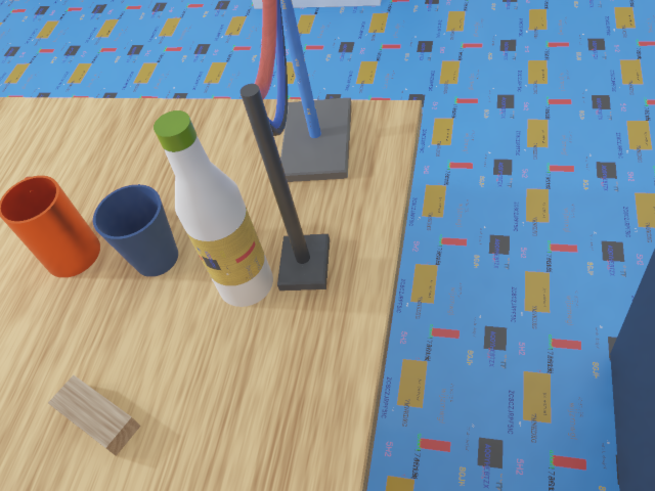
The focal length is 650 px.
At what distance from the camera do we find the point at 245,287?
0.649m

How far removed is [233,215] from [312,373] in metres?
0.170

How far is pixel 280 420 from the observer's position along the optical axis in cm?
59.4

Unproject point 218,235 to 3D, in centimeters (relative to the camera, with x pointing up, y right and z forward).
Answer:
(0.9, -9.8, 58.0)

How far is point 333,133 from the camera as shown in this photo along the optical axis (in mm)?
788

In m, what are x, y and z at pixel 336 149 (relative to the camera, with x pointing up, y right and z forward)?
(0.114, 0.010, 0.770)

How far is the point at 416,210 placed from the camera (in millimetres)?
1552

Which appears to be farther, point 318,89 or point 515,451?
point 318,89

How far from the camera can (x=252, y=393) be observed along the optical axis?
0.615 m

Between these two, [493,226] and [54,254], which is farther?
[493,226]

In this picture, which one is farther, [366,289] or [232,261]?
[366,289]

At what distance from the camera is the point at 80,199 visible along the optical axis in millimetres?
809

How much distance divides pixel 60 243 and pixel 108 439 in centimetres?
22.7

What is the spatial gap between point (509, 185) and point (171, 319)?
3.555ft

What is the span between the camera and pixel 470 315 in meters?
1.361

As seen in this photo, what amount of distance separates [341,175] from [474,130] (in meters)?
1.019

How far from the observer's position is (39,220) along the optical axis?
0.661 meters
